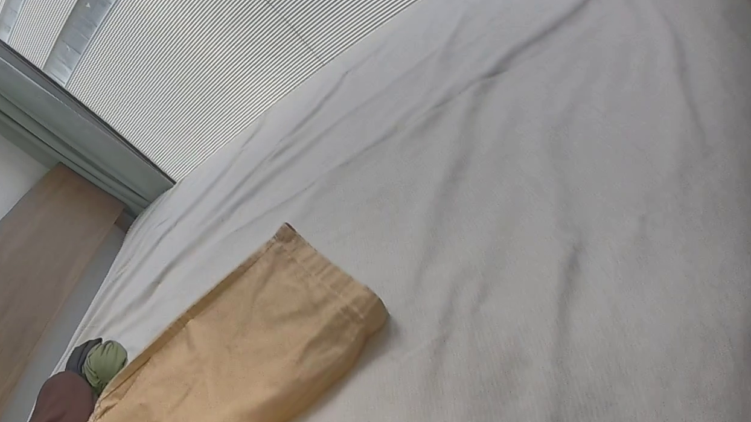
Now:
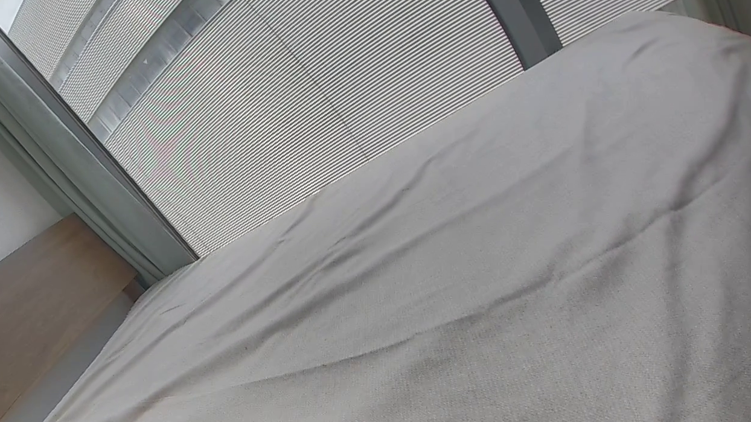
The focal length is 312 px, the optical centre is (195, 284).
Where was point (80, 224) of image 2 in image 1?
[68, 171]
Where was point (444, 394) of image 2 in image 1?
[330, 203]
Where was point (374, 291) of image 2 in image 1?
[299, 165]
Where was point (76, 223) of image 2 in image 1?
[64, 171]
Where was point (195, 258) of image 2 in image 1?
[172, 183]
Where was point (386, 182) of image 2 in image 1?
[316, 93]
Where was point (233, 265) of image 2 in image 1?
[206, 177]
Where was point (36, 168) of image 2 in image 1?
[18, 129]
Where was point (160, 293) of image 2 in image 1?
[149, 215]
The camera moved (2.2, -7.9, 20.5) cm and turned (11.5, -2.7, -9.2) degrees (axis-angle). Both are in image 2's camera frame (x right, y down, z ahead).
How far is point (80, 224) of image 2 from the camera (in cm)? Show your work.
Match in image 1: (68, 171)
Lens distortion: too large to triangulate
Estimated depth ≈ 128.6 cm
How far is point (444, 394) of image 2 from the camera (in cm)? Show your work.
Match in image 1: (330, 203)
Lens distortion: too large to triangulate
Estimated depth ≈ 18.7 cm
